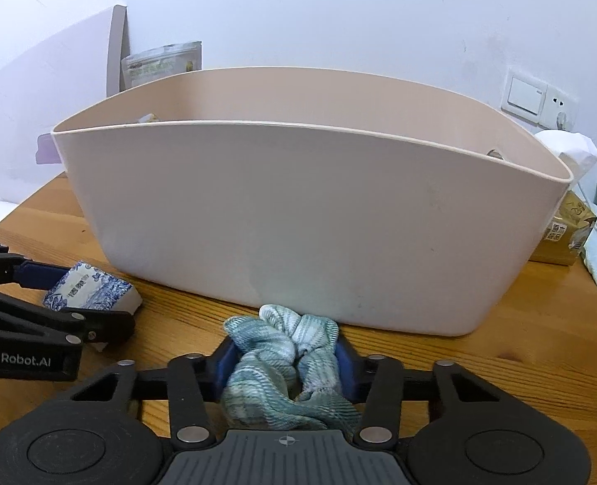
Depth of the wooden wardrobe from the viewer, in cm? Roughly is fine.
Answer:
not visible
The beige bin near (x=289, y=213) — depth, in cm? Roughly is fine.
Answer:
around 12 cm
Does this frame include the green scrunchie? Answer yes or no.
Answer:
yes
